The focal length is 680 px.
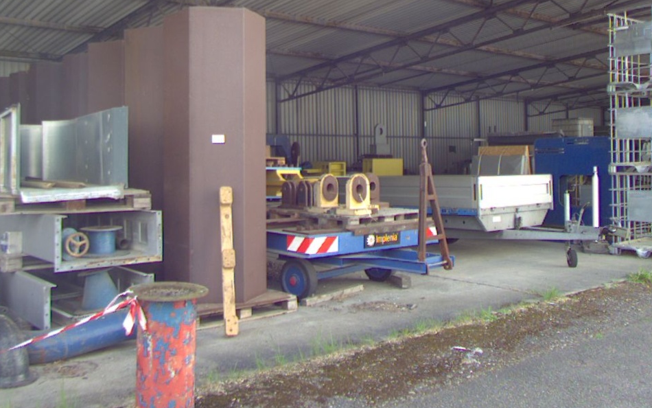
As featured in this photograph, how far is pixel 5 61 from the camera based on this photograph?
55.4ft

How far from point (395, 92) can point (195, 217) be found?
857 inches

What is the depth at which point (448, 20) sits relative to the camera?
1729 centimetres

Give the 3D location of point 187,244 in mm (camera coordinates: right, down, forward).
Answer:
(-1213, 339, 5914)

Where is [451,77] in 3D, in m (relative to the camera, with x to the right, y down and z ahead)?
(4.84, -4.73, 26.41)

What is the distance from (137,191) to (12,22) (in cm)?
1087

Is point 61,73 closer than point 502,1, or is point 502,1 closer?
point 61,73

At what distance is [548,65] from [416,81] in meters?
5.14

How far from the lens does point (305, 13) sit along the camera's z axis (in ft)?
52.9

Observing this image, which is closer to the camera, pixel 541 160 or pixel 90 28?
pixel 541 160

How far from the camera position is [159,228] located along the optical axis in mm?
5482

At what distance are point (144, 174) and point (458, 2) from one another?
38.9 ft

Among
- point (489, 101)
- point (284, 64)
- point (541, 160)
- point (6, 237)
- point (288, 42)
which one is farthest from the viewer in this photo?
point (489, 101)

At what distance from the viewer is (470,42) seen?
20462 mm

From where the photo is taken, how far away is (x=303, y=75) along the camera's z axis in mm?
23388

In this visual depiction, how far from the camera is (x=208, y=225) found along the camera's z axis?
588 cm

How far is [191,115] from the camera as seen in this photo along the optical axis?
5.82m

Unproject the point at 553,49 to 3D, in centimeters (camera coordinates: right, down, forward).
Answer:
(758, -496, 2299)

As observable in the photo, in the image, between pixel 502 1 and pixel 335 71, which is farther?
pixel 335 71

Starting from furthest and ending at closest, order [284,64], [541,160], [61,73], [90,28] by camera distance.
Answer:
[284,64], [90,28], [541,160], [61,73]

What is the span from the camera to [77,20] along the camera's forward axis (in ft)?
49.1

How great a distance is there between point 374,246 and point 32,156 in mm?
3733

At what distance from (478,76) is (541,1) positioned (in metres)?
8.77
